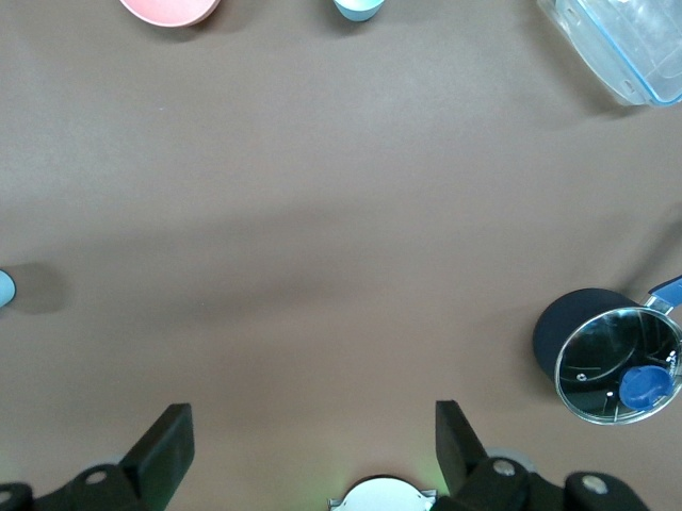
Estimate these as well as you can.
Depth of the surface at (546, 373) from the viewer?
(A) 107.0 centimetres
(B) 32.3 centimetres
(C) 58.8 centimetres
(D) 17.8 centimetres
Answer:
C
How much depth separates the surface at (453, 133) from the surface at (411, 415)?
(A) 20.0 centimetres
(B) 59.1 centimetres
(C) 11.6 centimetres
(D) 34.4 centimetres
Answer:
C
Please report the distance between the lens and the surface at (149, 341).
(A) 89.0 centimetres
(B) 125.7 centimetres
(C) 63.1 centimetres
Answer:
C
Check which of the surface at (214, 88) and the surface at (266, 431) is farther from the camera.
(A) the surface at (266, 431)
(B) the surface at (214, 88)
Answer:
A
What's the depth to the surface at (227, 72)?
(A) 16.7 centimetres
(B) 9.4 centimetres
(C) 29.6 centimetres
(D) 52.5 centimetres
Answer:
D
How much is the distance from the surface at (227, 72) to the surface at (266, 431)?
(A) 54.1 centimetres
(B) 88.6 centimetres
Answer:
A
